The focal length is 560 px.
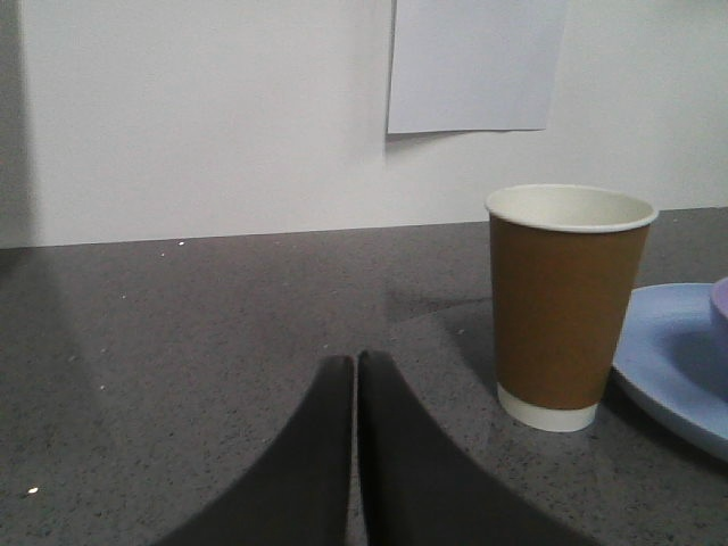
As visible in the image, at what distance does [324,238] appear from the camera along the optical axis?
612 millimetres

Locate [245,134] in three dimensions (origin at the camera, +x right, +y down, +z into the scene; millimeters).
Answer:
(-123, -126, 631)

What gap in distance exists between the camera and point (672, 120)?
693 mm

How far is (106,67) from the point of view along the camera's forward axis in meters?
0.59

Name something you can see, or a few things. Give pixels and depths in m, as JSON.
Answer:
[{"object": "grey table", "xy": [172, 342], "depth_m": 0.404}, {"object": "plate", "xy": [671, 364], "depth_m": 0.365}, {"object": "cup", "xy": [565, 308], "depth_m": 0.289}]

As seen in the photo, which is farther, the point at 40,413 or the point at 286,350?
the point at 286,350

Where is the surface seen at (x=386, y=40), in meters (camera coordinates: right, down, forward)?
(0.035, -0.225, 0.614)

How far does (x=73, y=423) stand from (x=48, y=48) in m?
0.43

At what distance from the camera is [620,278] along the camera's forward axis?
0.920 ft

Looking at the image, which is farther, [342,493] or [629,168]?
[629,168]

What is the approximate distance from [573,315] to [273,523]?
26.0 centimetres

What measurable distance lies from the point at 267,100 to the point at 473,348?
36.9cm

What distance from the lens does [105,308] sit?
0.46 metres

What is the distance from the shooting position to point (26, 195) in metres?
0.62

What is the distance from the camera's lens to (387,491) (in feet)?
0.23

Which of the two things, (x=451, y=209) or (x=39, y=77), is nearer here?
(x=39, y=77)

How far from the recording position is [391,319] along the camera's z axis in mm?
445

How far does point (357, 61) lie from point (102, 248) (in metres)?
0.33
